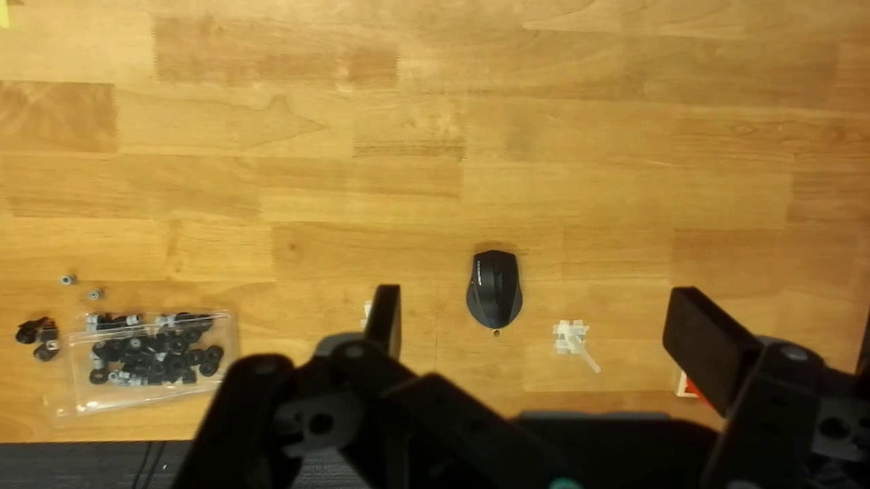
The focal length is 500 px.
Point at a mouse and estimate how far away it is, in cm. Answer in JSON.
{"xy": [495, 288], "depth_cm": 60.8}
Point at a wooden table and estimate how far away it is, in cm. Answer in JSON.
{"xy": [408, 183], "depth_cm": 60.8}
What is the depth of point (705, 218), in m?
0.642
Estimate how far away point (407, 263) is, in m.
0.630
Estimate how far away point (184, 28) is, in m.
0.553
